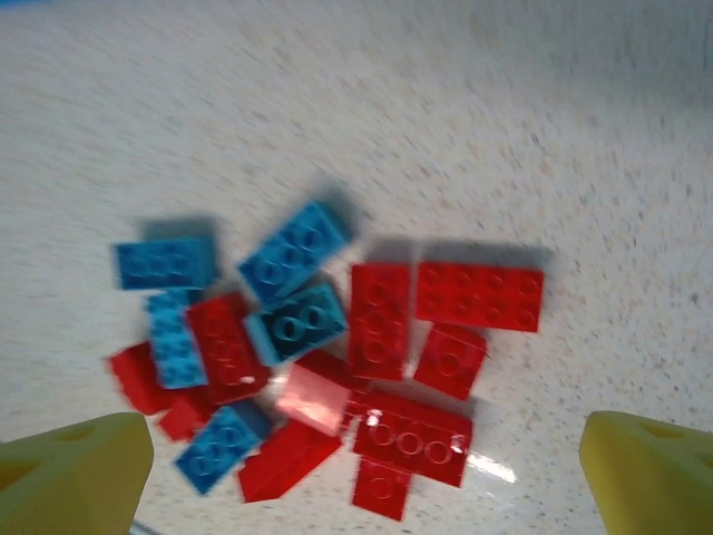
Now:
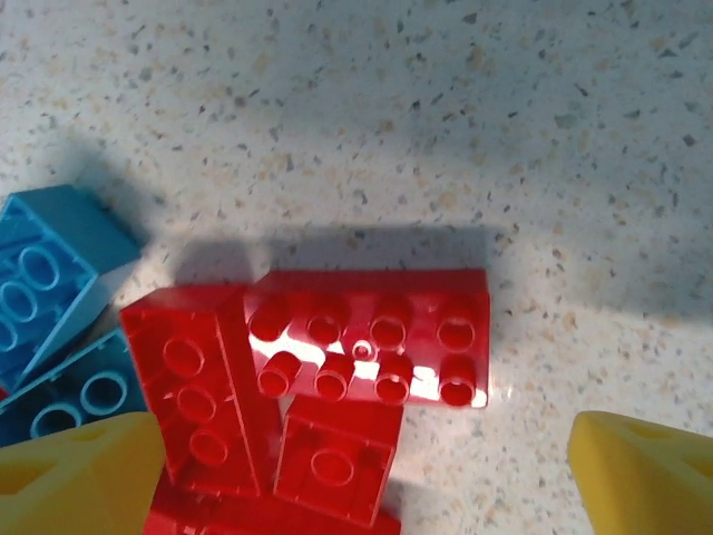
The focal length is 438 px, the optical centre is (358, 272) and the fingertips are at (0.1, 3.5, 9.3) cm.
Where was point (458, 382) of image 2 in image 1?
[527, 314]
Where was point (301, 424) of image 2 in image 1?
[435, 336]
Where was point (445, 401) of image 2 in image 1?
[518, 324]
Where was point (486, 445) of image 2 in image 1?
[530, 373]
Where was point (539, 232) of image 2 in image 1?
[569, 251]
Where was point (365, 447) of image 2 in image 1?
[470, 350]
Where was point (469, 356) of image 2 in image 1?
[533, 301]
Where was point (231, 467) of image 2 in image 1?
[387, 363]
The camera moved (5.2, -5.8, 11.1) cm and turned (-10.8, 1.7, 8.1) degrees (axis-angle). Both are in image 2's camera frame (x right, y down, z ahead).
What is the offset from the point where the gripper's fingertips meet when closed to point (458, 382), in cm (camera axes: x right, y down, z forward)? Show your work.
In image 1: (527, 314)
Lens distortion: small
Corrected for the turn = (527, 314) rotated by (10.8, -1.7, -8.1) degrees = (511, 208)
Shift in y = 208 − 382 = -174 px
Pixels from centre = 208 − 272 = -64 px
Depth = (focal length × move down − pixels from centre × move ahead) / shift = (438 × (-5.8) − (-64) × 11.1) / (-174) = (-2540.4 − (-710.4)) / (-174) = -1830 / (-174) = 10.5 cm
Right of the camera = (x − centre x) × depth / focal length = (458 − 358) × 10.5 / 438 = 2.4 cm
Down from the camera = (y − centre y) × depth / focal length = (382 − 272) × 10.5 / 438 = 2.6 cm
Offset = (right, down, depth) − fingertips = (2.4, 2.6, 10.5) − (0.1, 3.5, 9.3) = (2.3, -0.9, 1.2) cm
Between the fingers? maybe
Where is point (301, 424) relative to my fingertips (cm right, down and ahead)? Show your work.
In image 1: (435, 336)
Lens distortion: small
Corrected for the turn = (435, 336) rotated by (10.8, -1.7, -8.1) degrees = (423, 243)
Shift in y = 243 − 424 = -181 px
Pixels from centre = 243 − 272 = -29 px
Depth = (focal length × move down − pixels from centre × move ahead) / shift = (438 × (-5.8) − (-29) × 11.1) / (-181) = (-2540.4 − (-321.9)) / (-181) = -2218.5 / (-181) = 12.3 cm
Right of the camera = (x − centre x) × depth / focal length = (301 − 358) × 12.3 / 438 = -1.6 cm
Down from the camera = (y − centre y) × depth / focal length = (424 − 272) × 12.3 / 438 = 4.3 cm
Offset = (right, down, depth) − fingertips = (-1.6, 4.3, 12.3) − (0.1, 3.5, 9.3) = (-1.7, 0.8, 3.0) cm
Between the fingers? no
